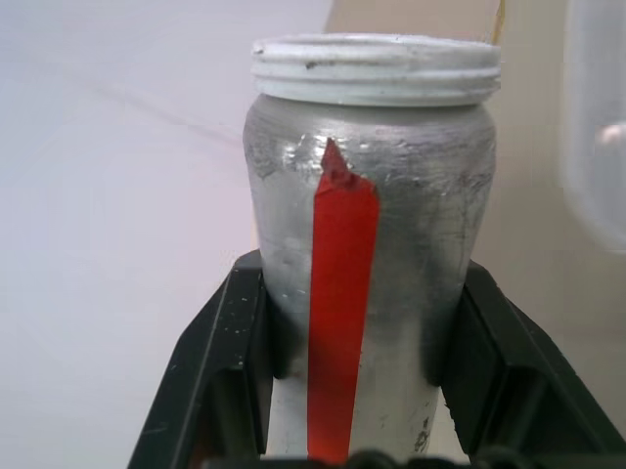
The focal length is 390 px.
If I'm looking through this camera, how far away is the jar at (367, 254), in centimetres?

5.9

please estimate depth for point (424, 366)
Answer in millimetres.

74

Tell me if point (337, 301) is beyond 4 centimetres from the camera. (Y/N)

Y

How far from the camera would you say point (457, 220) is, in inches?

2.4

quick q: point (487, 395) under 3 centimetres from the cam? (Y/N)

N

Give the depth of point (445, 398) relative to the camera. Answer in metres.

0.077

